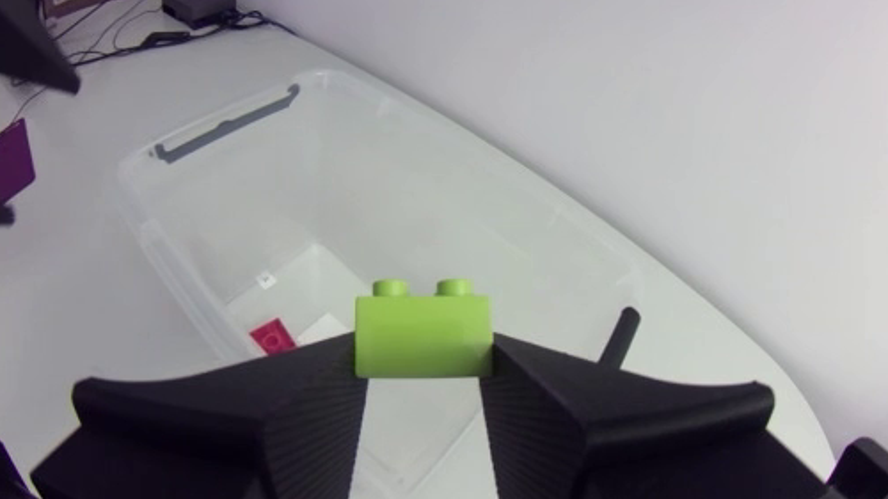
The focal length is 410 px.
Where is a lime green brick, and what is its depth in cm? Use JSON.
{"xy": [423, 329], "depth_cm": 8.7}
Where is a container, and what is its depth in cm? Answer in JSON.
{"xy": [215, 130], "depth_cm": 24.2}
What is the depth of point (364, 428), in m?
0.290
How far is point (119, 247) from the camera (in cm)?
34.0
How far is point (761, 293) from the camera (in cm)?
41.5
